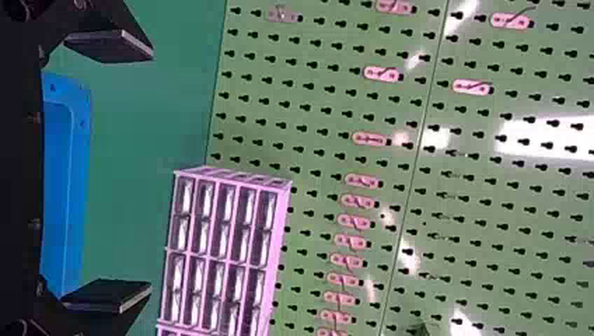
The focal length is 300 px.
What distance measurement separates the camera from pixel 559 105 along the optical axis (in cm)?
65.7

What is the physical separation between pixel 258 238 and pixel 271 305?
24.7 cm

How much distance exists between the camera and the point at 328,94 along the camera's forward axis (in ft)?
2.31

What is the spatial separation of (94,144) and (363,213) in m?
0.56

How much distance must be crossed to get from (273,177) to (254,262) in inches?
8.43

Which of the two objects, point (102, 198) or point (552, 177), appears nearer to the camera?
point (102, 198)

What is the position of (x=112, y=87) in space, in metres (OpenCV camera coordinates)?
(-0.245, -0.111, 0.402)

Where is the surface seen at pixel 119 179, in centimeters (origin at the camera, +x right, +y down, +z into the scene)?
(-26.1, 1.5, 44.5)

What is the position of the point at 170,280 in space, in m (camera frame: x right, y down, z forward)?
(-0.261, 0.229, 0.623)

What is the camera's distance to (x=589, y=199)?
0.67 meters

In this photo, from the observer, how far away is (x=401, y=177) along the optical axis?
70.7 centimetres

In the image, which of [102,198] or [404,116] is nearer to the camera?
[102,198]

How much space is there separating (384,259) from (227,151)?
0.46 m

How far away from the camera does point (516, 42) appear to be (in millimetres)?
653

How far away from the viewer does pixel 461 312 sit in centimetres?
72.4

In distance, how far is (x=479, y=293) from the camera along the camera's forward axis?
0.71m

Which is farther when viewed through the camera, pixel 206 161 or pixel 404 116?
pixel 206 161

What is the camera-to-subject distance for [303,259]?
0.75 meters

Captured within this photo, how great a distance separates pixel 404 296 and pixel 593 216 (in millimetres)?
455

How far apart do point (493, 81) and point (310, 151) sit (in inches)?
17.19

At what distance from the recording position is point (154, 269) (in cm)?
59.1
